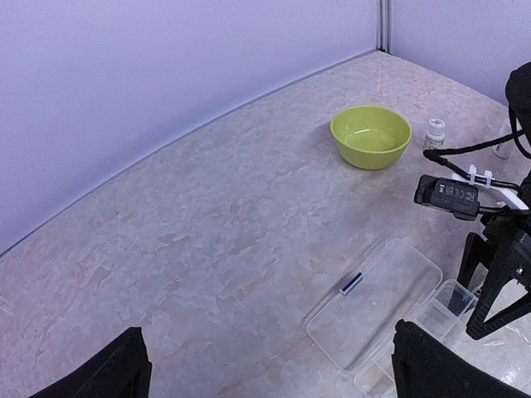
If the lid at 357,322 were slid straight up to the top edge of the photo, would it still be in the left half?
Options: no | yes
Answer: no
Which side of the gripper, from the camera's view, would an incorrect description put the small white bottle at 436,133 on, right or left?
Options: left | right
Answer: left
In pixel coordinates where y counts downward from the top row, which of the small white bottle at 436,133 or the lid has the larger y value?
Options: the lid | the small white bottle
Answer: the lid
